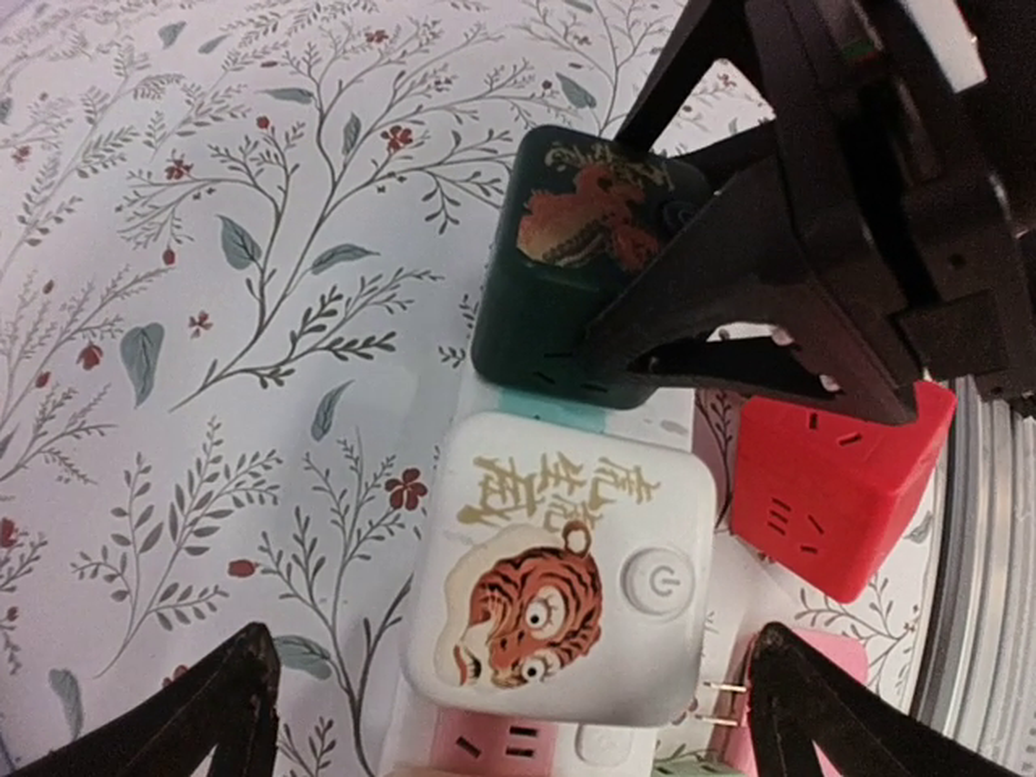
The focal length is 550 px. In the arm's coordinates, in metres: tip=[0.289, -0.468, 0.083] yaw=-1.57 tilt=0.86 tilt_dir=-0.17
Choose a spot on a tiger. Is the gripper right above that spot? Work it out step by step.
Tiger: pixel (560, 591)
Going straight down, the gripper lands at: (514, 666)
Offset right in the image ≈ 0.007 m
Offset up in the image ≈ 0.014 m
Image right, in the arm's axes = (cos(yaw), sin(yaw)) = (cos(-1.57), sin(-1.57)) = (0.001, -1.000)
Image up, in the arm's axes = (-sin(yaw), cos(yaw)) = (1.000, 0.001)
Move = offset right * image right + offset up * image up = 0.007 * (0.001, -1.000) + 0.014 * (1.000, 0.001) = (0.014, -0.007) m
Target = tip + move = (0.289, -0.468) + (0.014, -0.007) = (0.303, -0.475) m
Length of the move = sqrt(0.014^2 + (-0.007)^2) = 0.016 m
Lined up (within 0.02 m)? 0.016 < 0.02, so yes
